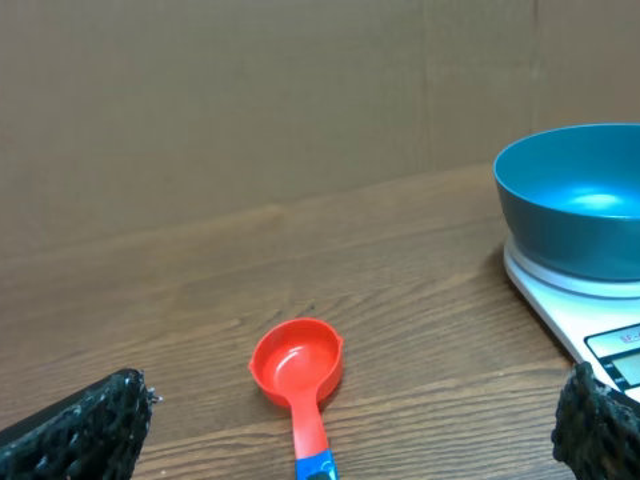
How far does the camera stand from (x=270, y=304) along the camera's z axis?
41.7 centimetres

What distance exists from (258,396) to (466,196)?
345mm

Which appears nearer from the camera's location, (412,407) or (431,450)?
(431,450)

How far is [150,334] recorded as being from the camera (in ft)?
1.378

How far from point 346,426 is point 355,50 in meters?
0.441

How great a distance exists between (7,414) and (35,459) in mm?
379

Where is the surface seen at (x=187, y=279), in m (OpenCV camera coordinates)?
(-0.145, 0.044, 0.494)

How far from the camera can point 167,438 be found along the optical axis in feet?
1.014

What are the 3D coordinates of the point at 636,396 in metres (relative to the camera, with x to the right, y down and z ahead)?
(0.183, 0.091, 0.232)

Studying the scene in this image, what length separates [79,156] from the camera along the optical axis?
591 millimetres

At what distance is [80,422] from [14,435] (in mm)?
11

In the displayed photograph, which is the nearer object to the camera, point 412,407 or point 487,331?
point 412,407

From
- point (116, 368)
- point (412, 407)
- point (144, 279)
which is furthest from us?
point (144, 279)

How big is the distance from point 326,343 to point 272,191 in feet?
1.106

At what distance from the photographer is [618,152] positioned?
35.4 cm

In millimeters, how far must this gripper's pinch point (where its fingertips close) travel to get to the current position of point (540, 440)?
207

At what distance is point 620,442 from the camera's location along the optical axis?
0.071m

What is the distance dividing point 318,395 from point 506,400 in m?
0.122

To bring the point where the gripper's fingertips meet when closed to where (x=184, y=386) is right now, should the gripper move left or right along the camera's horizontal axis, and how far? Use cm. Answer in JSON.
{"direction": "left", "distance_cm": 11.3}

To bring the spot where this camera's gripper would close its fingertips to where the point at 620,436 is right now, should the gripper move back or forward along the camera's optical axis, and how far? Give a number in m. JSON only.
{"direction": "back", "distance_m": 0.024}

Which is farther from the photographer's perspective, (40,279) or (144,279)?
(40,279)

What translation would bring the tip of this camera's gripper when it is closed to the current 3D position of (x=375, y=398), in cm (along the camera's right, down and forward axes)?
(3.1, 7.5, 20.1)

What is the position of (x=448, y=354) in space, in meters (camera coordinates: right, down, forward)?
(0.096, 0.084, 0.313)

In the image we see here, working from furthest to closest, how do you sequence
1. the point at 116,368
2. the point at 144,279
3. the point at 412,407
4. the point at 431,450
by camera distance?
the point at 144,279
the point at 116,368
the point at 412,407
the point at 431,450

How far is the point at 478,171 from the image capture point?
58.0 cm

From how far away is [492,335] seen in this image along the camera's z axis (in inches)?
12.53

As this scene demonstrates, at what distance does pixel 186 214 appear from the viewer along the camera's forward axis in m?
0.632
